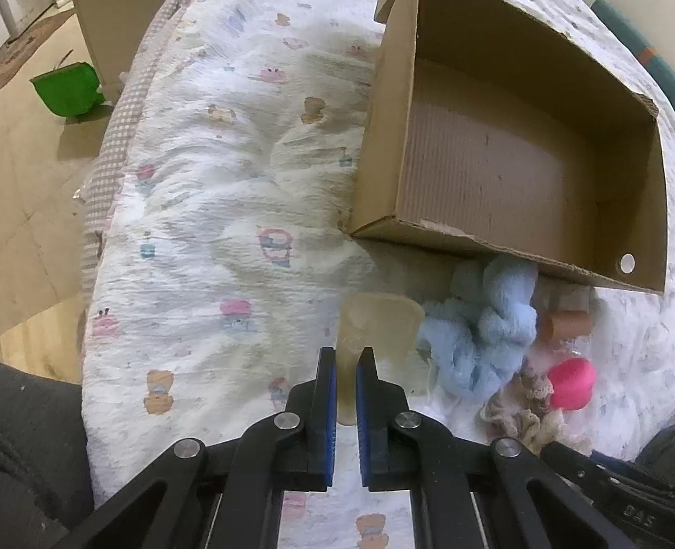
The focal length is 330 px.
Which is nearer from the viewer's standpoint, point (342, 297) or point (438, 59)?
point (342, 297)

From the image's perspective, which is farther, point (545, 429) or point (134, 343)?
point (545, 429)

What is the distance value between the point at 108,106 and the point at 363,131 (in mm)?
1013

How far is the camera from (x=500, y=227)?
24.8 cm

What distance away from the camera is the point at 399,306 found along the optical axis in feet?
0.468

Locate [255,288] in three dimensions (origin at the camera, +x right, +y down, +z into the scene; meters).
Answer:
(-0.050, 0.009, 0.194)

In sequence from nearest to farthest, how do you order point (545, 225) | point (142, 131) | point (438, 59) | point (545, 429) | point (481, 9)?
1. point (481, 9)
2. point (545, 429)
3. point (142, 131)
4. point (438, 59)
5. point (545, 225)

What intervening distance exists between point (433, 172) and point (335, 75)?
13.4 centimetres

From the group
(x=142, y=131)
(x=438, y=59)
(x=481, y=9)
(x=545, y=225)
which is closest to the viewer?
(x=481, y=9)

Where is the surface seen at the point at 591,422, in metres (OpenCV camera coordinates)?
(0.220, 0.130, 0.196)

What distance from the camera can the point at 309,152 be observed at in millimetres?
238

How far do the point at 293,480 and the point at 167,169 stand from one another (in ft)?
0.719

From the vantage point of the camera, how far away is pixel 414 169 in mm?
238

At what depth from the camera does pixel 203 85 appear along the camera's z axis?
0.215 metres

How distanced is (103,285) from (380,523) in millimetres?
225

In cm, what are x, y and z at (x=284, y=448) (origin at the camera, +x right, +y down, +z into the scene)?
(-1.4, 4.5, 7.4)

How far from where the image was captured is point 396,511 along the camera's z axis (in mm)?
156

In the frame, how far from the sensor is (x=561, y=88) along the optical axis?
0.210 meters

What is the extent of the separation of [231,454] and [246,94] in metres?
0.255

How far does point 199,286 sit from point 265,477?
0.148 metres

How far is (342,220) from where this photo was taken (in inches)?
8.74

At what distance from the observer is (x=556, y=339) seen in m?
0.207
